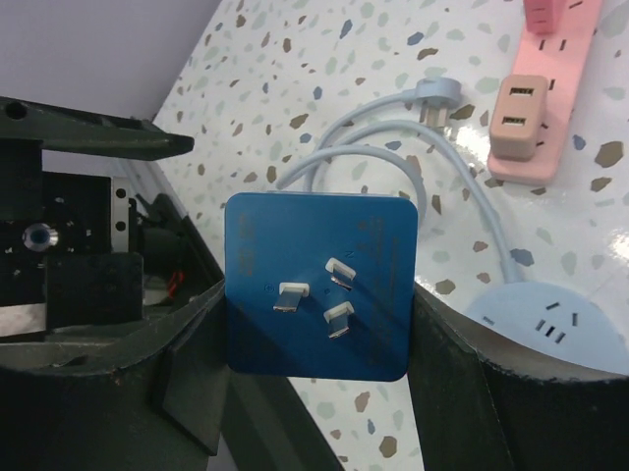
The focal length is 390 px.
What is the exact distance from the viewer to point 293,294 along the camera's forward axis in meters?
0.12

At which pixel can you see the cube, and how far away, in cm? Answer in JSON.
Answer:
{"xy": [319, 285], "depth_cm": 12.0}

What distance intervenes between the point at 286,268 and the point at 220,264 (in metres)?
0.37

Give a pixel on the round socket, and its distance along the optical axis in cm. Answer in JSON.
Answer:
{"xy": [550, 324], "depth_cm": 23.9}

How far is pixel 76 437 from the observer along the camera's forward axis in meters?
0.06

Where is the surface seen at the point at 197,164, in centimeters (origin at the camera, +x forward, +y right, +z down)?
(53.4, -17.3, -10.7)

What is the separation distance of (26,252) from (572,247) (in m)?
0.34

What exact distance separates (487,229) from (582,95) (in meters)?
0.11

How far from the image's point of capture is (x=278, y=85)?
18.12 inches

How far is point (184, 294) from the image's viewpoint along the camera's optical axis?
1.612ft

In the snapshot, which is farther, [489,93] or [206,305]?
[489,93]

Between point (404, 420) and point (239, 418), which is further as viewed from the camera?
point (239, 418)

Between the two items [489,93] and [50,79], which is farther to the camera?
[50,79]

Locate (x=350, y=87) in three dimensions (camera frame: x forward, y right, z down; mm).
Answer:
(396, 29, -158)

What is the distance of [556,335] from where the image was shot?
237 mm

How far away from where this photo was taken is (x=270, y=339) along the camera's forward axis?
0.404ft

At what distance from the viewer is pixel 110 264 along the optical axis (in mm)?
219

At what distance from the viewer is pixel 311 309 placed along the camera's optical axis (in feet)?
0.40

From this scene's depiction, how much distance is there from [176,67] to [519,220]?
1.922ft
